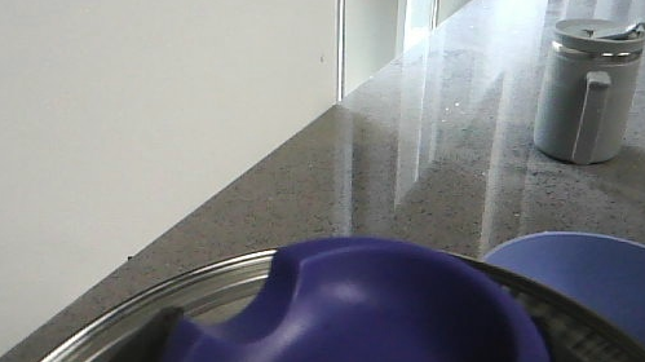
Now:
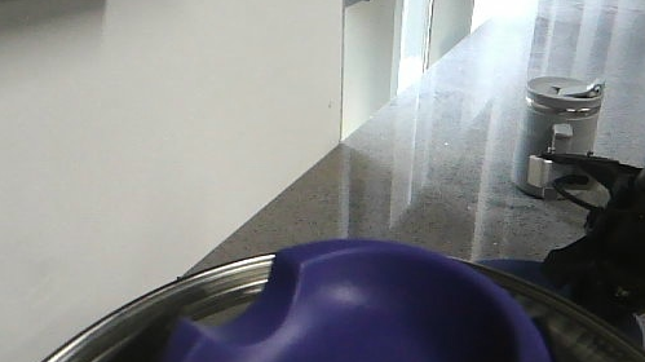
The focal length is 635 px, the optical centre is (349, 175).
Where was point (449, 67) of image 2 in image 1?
[459, 25]
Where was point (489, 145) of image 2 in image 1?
[505, 106]
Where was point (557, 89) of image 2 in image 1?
[590, 32]
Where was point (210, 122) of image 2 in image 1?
[165, 64]
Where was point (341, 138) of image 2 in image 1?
[336, 100]
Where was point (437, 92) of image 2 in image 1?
[446, 51]
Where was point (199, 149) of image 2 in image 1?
[152, 98]
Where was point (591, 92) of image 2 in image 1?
[631, 33]
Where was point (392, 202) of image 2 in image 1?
[393, 168]
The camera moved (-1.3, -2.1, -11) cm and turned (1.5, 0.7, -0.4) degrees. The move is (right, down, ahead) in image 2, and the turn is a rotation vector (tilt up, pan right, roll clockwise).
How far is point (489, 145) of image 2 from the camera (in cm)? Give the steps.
Same point in image 1: (505, 106)
Lens distortion: small
With the camera's turn undone = (505, 106) rotated by (-1.5, -0.7, 0.4) degrees = (497, 124)
Disparity in y = 124 - 145 = -21 px
Pixels from centre = 124 - 175 = -51 px
Depth = (focal length × move down - pixels from centre × move ahead) / disparity = (635 × (-2.1) - (-51) × (-11)) / (-21) = (-1333.5 - 561) / (-21) = -1894.5 / (-21) = 90.2 cm
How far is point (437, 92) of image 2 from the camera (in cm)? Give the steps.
Same point in image 1: (446, 51)
Lens distortion: small
With the camera's turn undone = (446, 51) rotated by (-1.5, -0.7, 0.4) degrees = (438, 69)
Disparity in y = 69 - 92 = -23 px
Pixels from centre = 69 - 175 = -106 px
Depth = (focal length × move down - pixels from centre × move ahead) / disparity = (635 × (-2.1) - (-106) × (-11)) / (-23) = (-1333.5 - 1166) / (-23) = -2499.5 / (-23) = 108.7 cm
